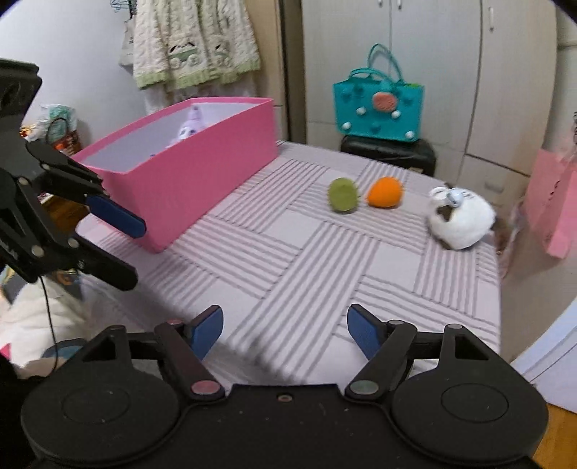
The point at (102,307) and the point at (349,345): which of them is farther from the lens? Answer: point at (102,307)
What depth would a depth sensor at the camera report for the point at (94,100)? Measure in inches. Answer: 40.5
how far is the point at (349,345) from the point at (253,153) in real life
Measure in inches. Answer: 12.4
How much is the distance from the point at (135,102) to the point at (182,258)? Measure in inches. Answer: 60.6
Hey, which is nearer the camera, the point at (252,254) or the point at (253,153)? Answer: point at (252,254)
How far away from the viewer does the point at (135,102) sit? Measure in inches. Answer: 49.7
